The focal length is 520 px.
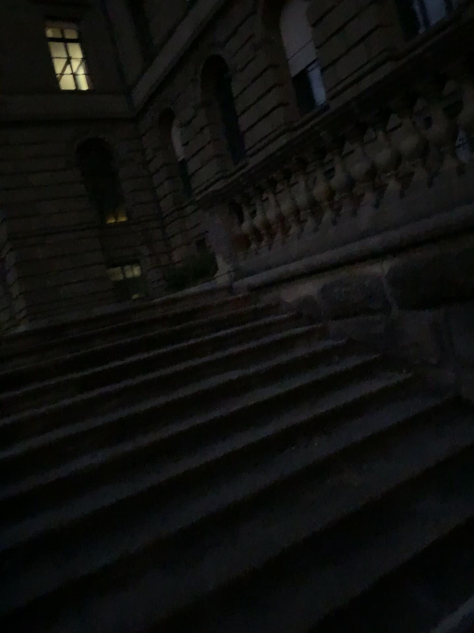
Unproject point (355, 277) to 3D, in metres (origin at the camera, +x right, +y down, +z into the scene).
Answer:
(0.99, -0.27, 4.32)

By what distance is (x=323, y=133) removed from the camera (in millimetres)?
4492

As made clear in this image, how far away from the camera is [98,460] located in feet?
10.2

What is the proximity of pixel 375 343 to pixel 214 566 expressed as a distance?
2385 millimetres

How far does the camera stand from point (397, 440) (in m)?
3.31

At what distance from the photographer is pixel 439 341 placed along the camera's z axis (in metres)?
3.75

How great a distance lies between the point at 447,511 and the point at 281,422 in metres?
1.11

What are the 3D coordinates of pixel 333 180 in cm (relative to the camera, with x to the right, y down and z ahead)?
(86, -114, 463)

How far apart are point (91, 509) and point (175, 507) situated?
43 cm

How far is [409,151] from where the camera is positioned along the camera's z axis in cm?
387

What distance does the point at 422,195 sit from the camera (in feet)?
12.5

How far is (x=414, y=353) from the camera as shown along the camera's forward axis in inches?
154

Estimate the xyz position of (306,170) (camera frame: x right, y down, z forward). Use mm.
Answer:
(669, -1319, 4973)

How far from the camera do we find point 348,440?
329 cm

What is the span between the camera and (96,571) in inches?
92.0
